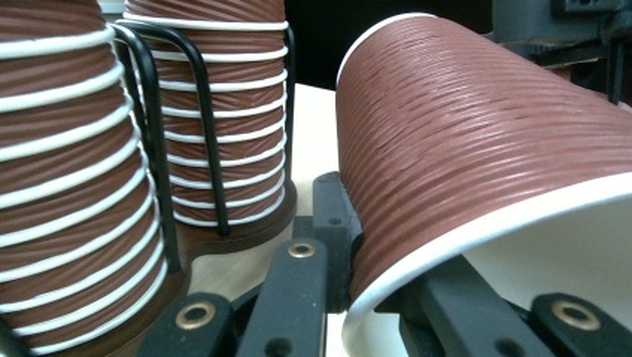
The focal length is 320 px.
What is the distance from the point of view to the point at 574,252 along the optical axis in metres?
0.124

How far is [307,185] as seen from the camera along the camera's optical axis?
283mm

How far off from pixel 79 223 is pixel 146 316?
0.195ft

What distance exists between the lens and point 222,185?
7.40 inches

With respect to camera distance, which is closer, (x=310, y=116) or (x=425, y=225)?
(x=425, y=225)

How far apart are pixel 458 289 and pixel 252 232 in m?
0.164

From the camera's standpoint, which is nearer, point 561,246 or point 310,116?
point 561,246

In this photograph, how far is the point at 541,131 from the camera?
0.221 feet

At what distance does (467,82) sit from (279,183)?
0.155 m

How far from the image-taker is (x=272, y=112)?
19.2 centimetres

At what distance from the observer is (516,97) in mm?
77

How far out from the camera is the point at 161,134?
0.140m

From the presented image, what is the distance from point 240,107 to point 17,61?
0.094m

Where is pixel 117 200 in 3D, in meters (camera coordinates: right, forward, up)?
(-0.079, 0.127, -0.008)

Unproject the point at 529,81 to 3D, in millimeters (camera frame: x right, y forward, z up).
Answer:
(54, 82, 25)

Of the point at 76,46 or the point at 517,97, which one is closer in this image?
the point at 517,97

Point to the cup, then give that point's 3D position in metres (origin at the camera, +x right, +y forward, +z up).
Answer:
[479, 142], at (0.036, 0.071, 0.008)

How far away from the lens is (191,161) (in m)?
0.182
